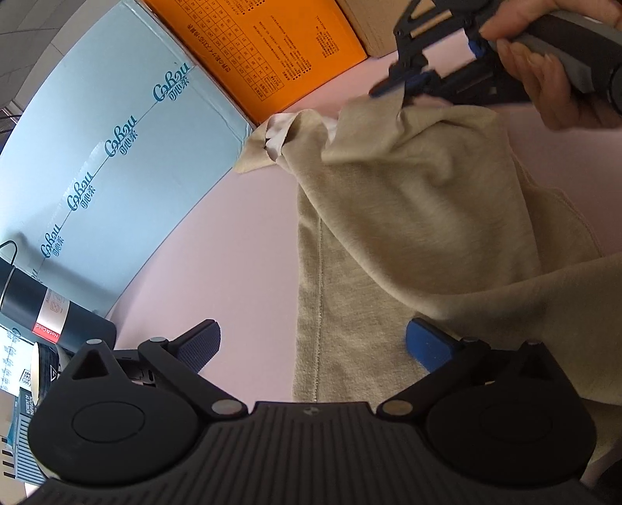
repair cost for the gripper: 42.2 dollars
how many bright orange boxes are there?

there is one bright orange box.

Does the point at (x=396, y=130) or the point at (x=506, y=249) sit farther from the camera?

In terms of distance to the camera, between the point at (x=396, y=130) and the point at (x=506, y=249) the larger belongs to the point at (x=396, y=130).

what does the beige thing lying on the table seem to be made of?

soft woven or knitted fabric

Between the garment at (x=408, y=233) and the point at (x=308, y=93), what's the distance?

The garment at (x=408, y=233) and the point at (x=308, y=93) sit about 36.7 centimeters from each other.

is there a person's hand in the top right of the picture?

yes, there is

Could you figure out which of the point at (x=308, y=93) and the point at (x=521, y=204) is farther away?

Seen from the camera, of the point at (x=308, y=93) and the point at (x=521, y=204) the further one is the point at (x=308, y=93).

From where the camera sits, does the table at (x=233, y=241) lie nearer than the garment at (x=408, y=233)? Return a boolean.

false

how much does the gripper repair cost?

the gripper repair costs 42.2 dollars.

